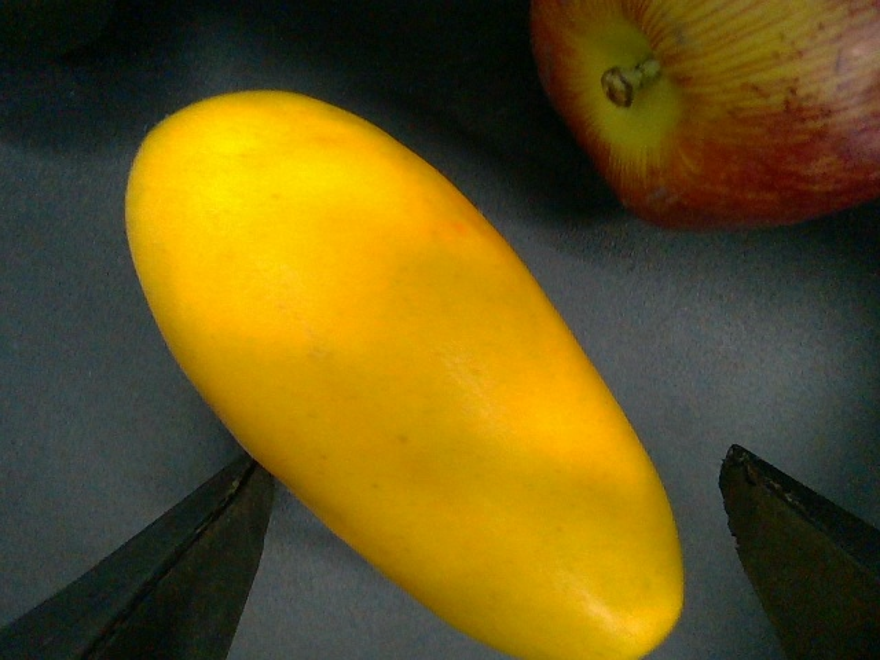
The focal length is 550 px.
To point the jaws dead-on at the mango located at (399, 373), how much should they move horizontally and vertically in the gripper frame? left 0.5 inches, up 1.1 inches
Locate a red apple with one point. (715, 109)
